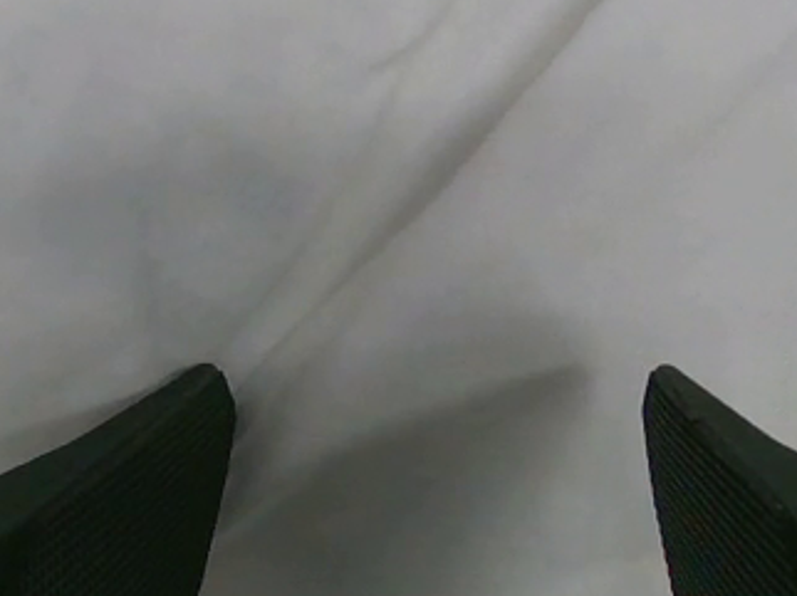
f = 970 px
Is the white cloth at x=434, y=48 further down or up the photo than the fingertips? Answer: Up
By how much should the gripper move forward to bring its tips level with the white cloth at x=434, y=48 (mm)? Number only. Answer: 47
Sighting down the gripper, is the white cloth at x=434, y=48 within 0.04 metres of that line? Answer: Yes
